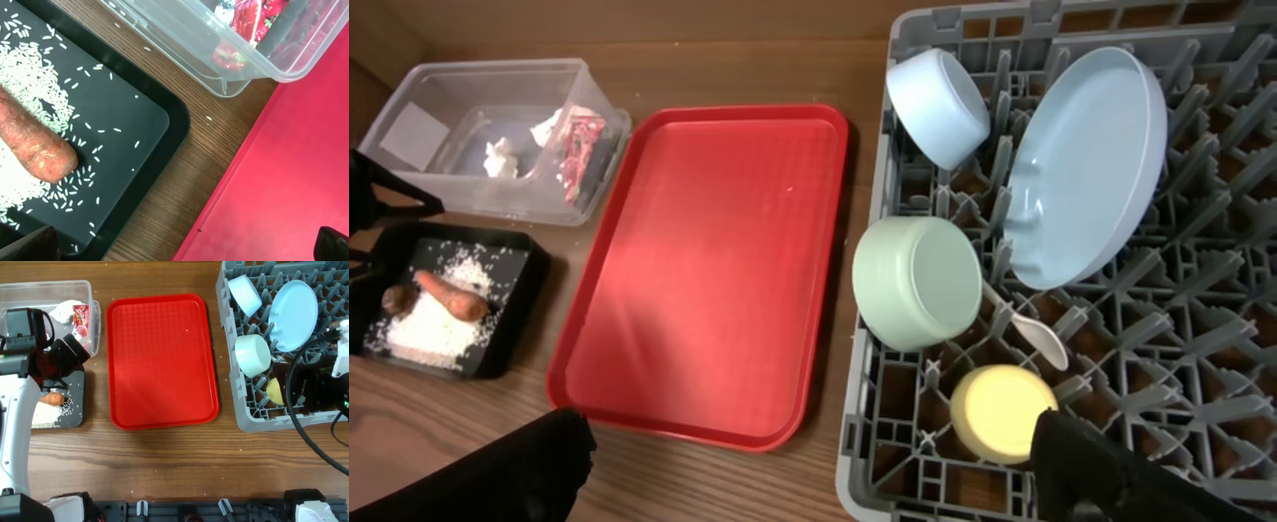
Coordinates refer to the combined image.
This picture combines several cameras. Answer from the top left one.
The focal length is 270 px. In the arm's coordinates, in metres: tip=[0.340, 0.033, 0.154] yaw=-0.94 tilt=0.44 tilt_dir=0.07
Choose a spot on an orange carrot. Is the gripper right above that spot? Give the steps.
Orange carrot: at (10, 122)
Spot straight below the gripper: (148, 170)
Error right in the image ≈ -0.103 m
Error up in the image ≈ 0.043 m
Image right, in the arm's axes = (cos(yaw), sin(yaw)) = (cos(-0.94), sin(-0.94)) = (0.590, -0.808)
Image up, in the arm's axes = (-sin(yaw), cos(yaw)) = (0.808, 0.590)
Move = error right × image right + error up × image up = -0.103 × (0.590, -0.808) + 0.043 × (0.808, 0.590) = (-0.026, 0.109) m
New position = tip + move = (0.340, 0.033) + (-0.026, 0.109) = (0.314, 0.142) m
Length of the move = √((-0.026)² + 0.109²) = 0.112 m
Lined up (within 0.02 m)? 0.112 ≥ 0.02, so no
